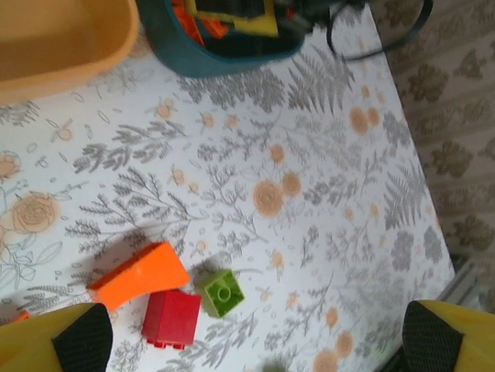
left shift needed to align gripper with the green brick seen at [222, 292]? yes
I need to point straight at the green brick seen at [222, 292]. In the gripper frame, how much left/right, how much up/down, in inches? left by 1.1 in / down by 6.0 in
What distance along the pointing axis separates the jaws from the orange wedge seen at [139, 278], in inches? 5.4 in
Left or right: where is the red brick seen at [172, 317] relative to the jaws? left
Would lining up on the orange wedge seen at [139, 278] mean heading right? no
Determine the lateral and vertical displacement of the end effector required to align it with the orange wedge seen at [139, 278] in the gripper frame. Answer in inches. left by 3.3 in / down by 4.1 in
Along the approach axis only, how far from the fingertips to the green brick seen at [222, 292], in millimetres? 178 mm
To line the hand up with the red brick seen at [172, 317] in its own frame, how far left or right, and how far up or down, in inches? left by 2.4 in / down by 5.4 in
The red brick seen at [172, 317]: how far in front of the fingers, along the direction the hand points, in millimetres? 133 mm
